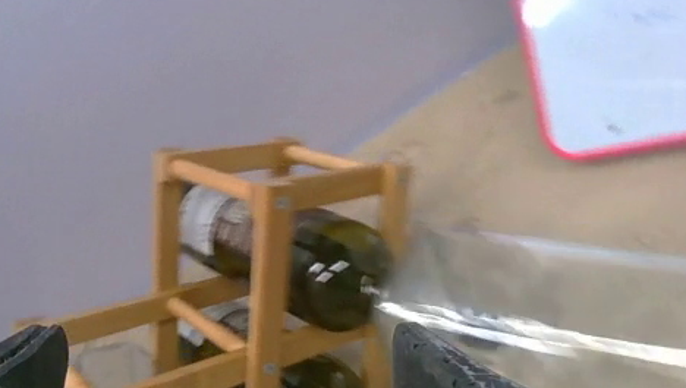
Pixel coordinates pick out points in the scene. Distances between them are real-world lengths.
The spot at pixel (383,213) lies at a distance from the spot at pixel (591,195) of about 213 mm.
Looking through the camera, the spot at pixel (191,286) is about 461 mm away.
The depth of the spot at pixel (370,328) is 441 mm.
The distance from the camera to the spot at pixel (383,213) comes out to 424 mm.
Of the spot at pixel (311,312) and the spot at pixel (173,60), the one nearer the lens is the spot at pixel (311,312).
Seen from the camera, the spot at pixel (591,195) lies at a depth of 545 mm.
